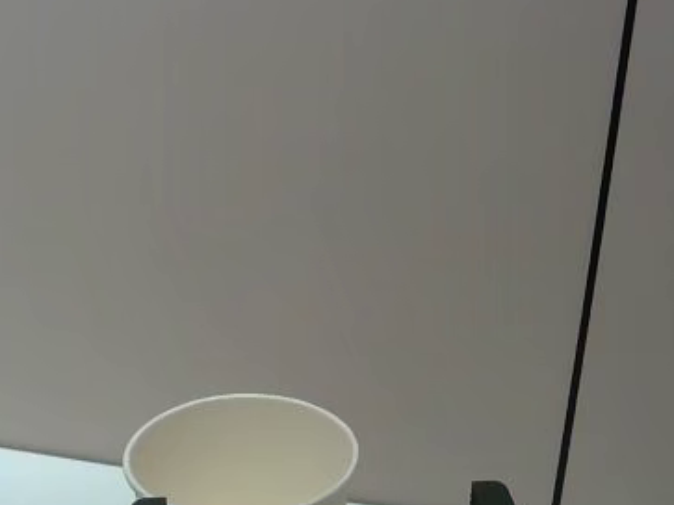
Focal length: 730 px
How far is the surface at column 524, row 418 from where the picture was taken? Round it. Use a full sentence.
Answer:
The distance between the camera and the surface at column 524, row 418 comes out to 0.39 metres.
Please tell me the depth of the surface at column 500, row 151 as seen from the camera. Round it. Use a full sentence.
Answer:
The picture puts the surface at column 500, row 151 at a depth of 0.35 metres.
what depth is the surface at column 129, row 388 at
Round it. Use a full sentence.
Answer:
The distance from the camera to the surface at column 129, row 388 is 0.44 metres.
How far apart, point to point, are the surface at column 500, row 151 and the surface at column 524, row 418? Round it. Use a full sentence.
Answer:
Going straight from the surface at column 500, row 151 to the surface at column 524, row 418 covers 0.14 metres.
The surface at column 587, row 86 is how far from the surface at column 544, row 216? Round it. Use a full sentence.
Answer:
The distance of the surface at column 544, row 216 from the surface at column 587, row 86 is about 0.06 metres.
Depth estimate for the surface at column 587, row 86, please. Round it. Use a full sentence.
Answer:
Measured from the camera, the surface at column 587, row 86 is 0.33 metres away.
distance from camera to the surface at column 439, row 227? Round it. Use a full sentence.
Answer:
In camera coordinates, the surface at column 439, row 227 has a depth of 0.37 metres.
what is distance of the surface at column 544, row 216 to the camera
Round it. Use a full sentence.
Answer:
The z-distance from the camera to the surface at column 544, row 216 is 0.35 metres.
